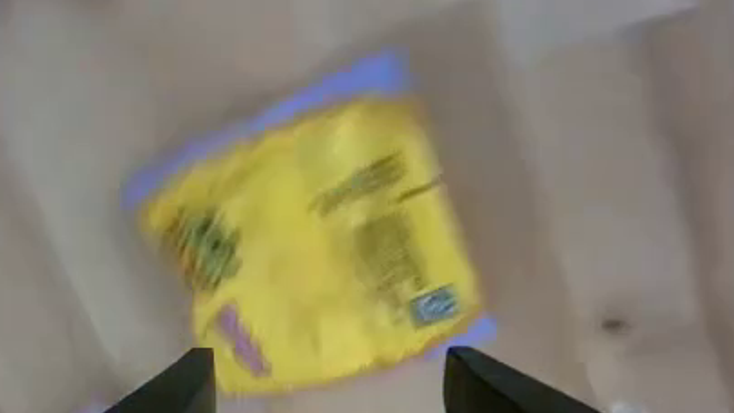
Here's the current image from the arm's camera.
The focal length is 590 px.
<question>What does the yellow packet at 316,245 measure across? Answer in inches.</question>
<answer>2.9in</answer>
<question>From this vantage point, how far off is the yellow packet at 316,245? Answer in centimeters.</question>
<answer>15.6cm</answer>
